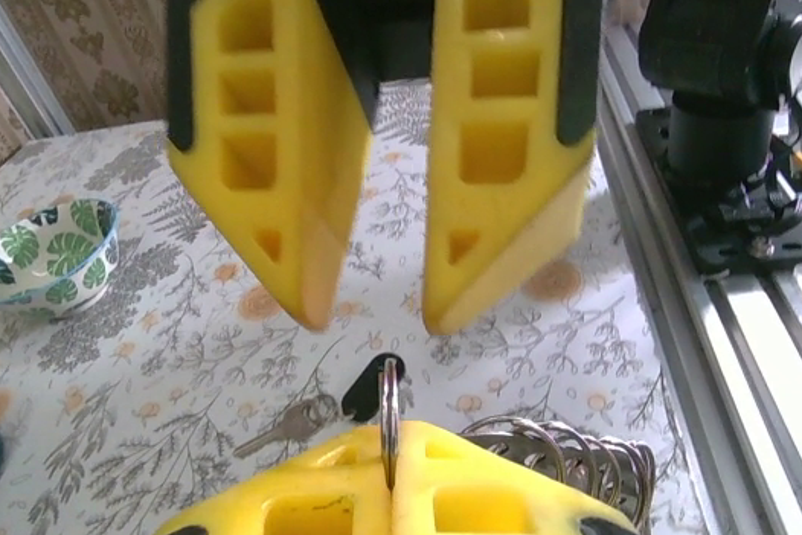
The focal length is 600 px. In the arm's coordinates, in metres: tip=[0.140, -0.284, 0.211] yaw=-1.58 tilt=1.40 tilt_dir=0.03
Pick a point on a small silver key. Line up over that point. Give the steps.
Small silver key: pixel (284, 422)
Spot straight below the gripper: below the picture
Error right in the picture ≈ -0.106 m
Error up in the picture ≈ 0.160 m
Picture right, in the arm's axes = (cos(yaw), sin(yaw)) = (cos(-1.58), sin(-1.58)) = (-0.009, -1.000)
Picture up, in the arm's axes = (-sin(yaw), cos(yaw)) = (1.000, -0.009)
Move = error right · picture right + error up · picture up = -0.106 · (-0.009, -1.000) + 0.160 · (1.000, -0.009) = (0.161, 0.105) m
Goal = tip + move = (0.140, -0.284) + (0.161, 0.105) = (0.301, -0.179) m
Distance to move = √(0.161² + 0.105²) = 0.192 m
Lined up before moving (within 0.02 m)? 0.192 ≥ 0.02, so no
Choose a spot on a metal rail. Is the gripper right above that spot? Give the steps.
Metal rail: pixel (743, 329)
Spot straight below the gripper: below the picture
Error right in the picture ≈ 0.155 m
Error up in the picture ≈ 0.177 m
Picture right, in the arm's axes = (cos(yaw), sin(yaw)) = (cos(-1.58), sin(-1.58)) = (-0.009, -1.000)
Picture up, in the arm's axes = (-sin(yaw), cos(yaw)) = (1.000, -0.009)
Move = error right · picture right + error up · picture up = 0.155 · (-0.009, -1.000) + 0.177 · (1.000, -0.009) = (0.176, -0.157) m
Goal = tip + move = (0.140, -0.284) + (0.176, -0.157) = (0.316, -0.441) m
Distance to move = √(0.176² + (-0.157)²) = 0.236 m
Lined up (within 0.02 m)? 0.236 ≥ 0.02, so no
